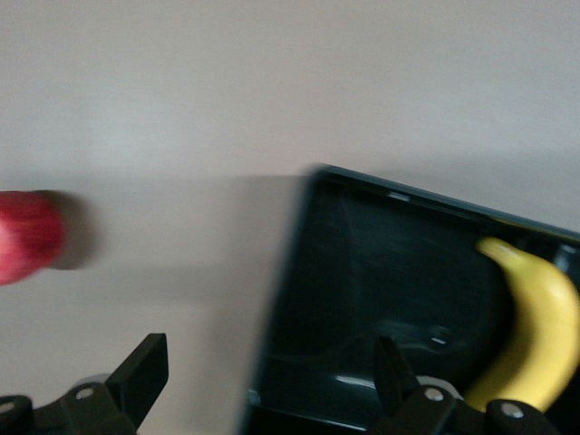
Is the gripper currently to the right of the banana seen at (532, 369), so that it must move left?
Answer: no
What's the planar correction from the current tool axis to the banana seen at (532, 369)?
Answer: The gripper should go 19.8 cm right and 6.3 cm down.
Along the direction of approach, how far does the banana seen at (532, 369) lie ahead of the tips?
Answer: Looks like 10.4 cm.
